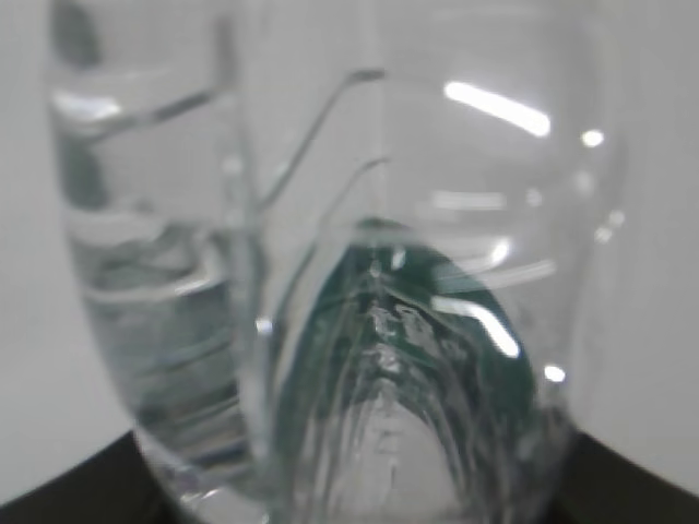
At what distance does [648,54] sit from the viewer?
0.296 m

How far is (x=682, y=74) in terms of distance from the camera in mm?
292

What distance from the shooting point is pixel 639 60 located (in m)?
0.297

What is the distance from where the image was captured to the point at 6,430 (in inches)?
9.79

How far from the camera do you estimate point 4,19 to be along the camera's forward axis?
0.760ft

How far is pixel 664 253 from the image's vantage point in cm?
28.8
